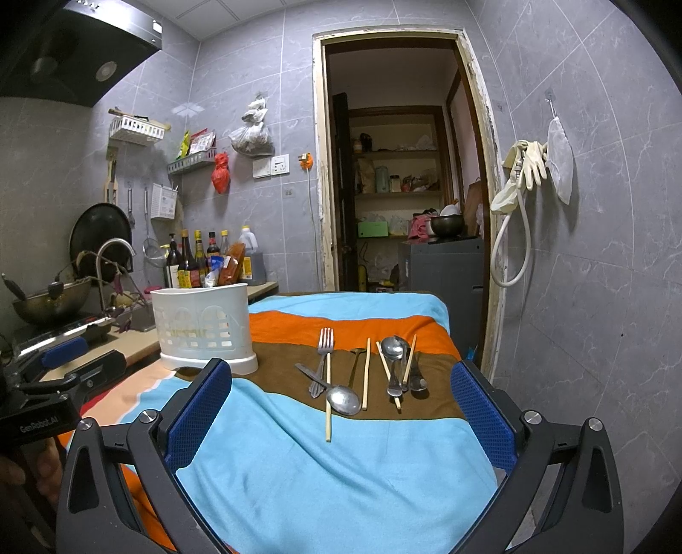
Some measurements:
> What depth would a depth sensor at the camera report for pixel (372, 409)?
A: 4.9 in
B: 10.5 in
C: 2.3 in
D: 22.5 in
B: 10.5 in
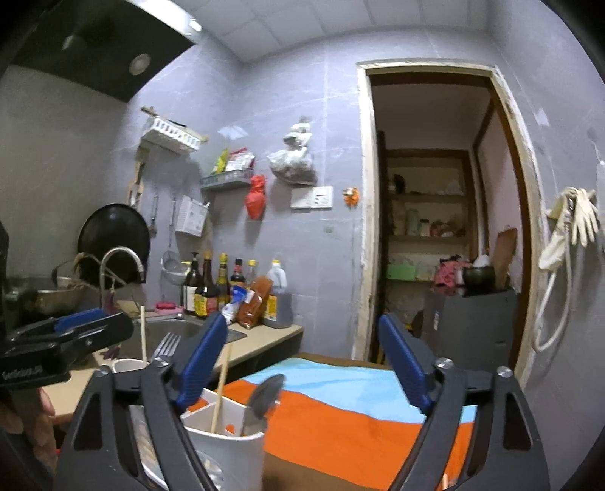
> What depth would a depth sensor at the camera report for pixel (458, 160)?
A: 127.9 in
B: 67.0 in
B: 67.0 in
